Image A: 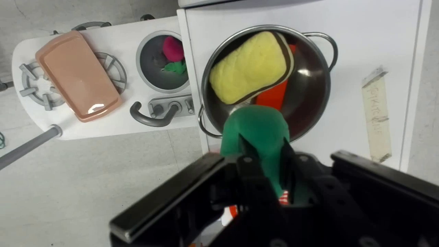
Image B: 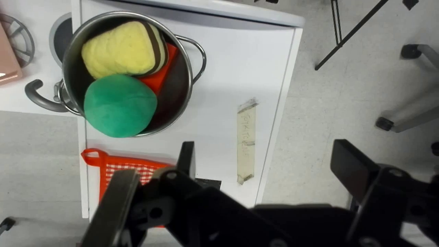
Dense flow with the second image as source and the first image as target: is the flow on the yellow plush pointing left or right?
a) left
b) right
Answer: b
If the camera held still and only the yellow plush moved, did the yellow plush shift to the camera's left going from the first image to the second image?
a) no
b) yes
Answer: b
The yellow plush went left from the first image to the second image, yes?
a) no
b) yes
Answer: b
